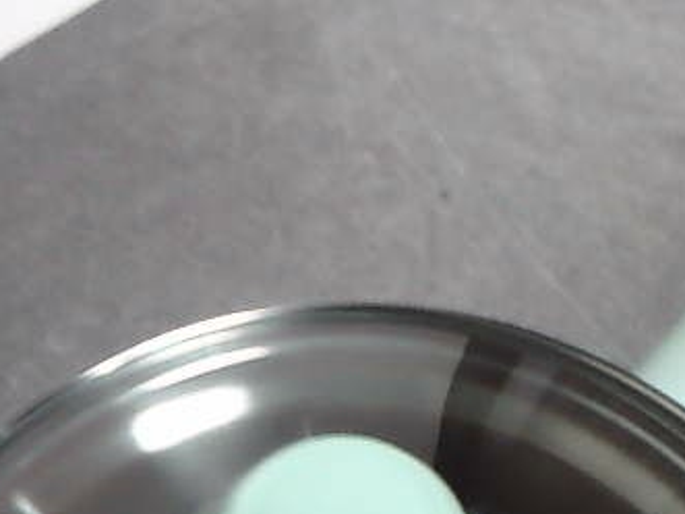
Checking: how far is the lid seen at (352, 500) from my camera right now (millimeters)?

104 millimeters

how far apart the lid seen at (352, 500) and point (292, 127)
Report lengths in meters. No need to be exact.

0.41 meters

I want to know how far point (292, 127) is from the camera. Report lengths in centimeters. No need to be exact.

51 centimeters

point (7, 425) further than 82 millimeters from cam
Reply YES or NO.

YES

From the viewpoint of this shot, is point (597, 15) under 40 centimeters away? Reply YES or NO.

NO

